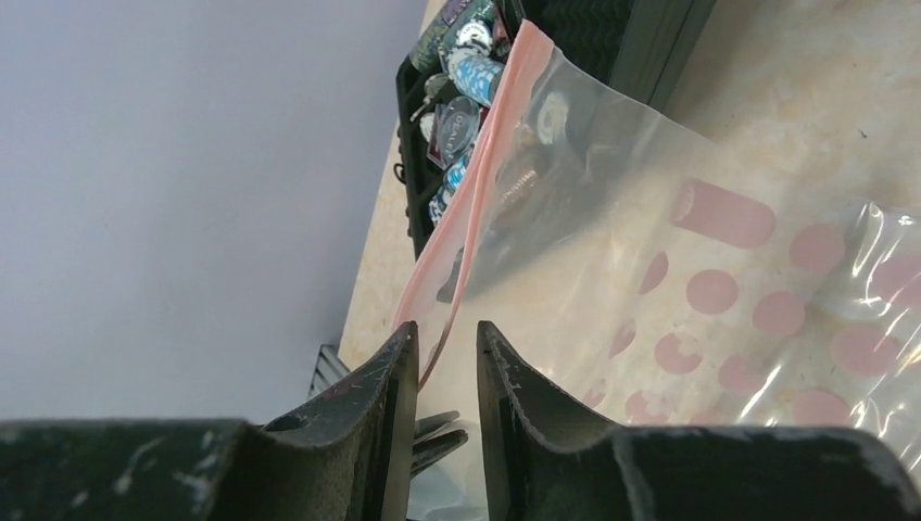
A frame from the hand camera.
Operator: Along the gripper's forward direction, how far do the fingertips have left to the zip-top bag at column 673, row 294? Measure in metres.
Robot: 0.107
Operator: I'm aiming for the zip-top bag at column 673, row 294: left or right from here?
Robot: right
